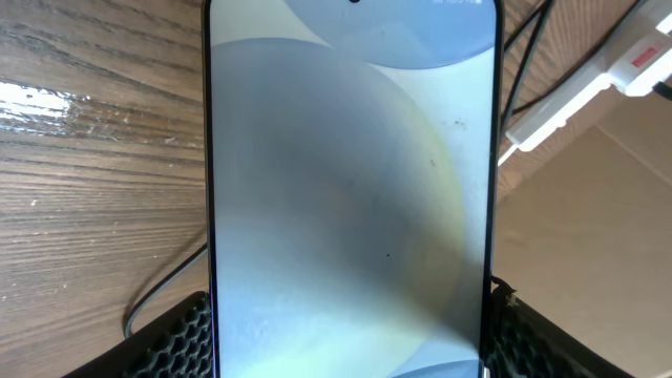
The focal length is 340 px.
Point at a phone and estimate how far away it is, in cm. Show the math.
Position in the image: (351, 90)
Endpoints: (207, 189), (494, 189)
Span in pixels = 494 - 207 = 287 px
Physical span ≈ 7.0 cm
Depth = focal length × physical span / span in pixels = 340 × 7.0 / 287 = 8.3 cm
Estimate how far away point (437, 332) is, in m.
0.090
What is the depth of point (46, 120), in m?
0.106
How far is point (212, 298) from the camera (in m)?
0.086
